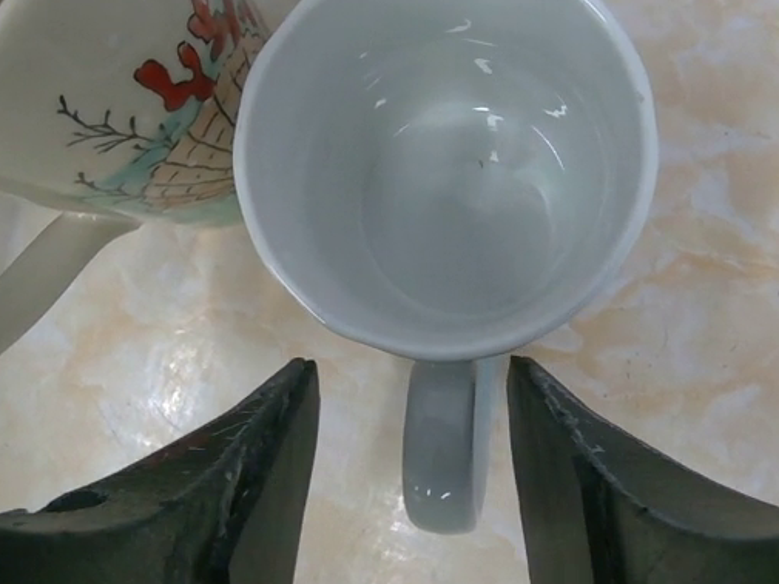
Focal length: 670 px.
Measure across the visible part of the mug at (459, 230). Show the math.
Physical size ~ 8.1 cm
Edge pixels: (243, 106), (585, 303)
Size in the image = sqrt((585 - 243)**2 + (303 - 106)**2) = 395 px
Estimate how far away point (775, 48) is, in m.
0.21
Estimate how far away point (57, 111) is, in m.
0.11
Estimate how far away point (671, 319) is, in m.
0.21
